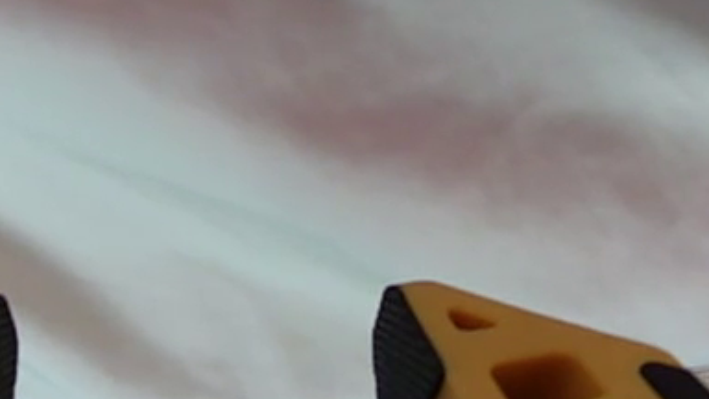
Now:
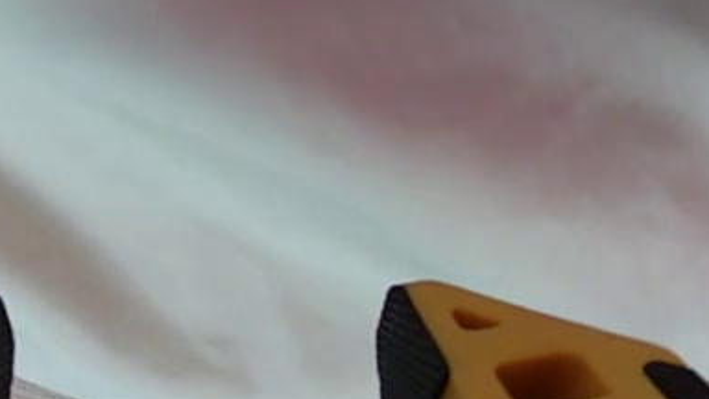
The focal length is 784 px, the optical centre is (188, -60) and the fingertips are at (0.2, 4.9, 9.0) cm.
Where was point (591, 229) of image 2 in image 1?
[539, 237]
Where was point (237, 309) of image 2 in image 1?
[227, 334]
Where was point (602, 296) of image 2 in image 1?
[563, 299]
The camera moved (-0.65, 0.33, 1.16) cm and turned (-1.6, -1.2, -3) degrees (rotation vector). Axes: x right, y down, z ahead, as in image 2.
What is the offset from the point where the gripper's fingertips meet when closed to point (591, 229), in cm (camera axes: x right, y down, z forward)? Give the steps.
Same point in image 1: (539, 237)
Lens distortion: too large to triangulate
Depth ≈ 14.1 cm
Right of the camera ≈ 8.6 cm
Down from the camera ≈ 6.2 cm
From the fingertips = (right, down, depth) - fingertips = (8.6, 6.2, 14.1) - (0.2, 4.9, 9.0) = (8.4, 1.3, 5.1) cm
Would the fingertips close on that exact spot? no
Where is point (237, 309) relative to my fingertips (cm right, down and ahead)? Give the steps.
Same point in image 1: (227, 334)
Lens distortion: too large to triangulate
Depth ≈ 17.6 cm
Right of the camera ≈ 1.2 cm
Down from the camera ≈ 9.1 cm
From the fingertips = (right, down, depth) - fingertips = (1.2, 9.1, 17.6) - (0.2, 4.9, 9.0) = (1.0, 4.2, 8.6) cm
Would the fingertips close on that exact spot? no
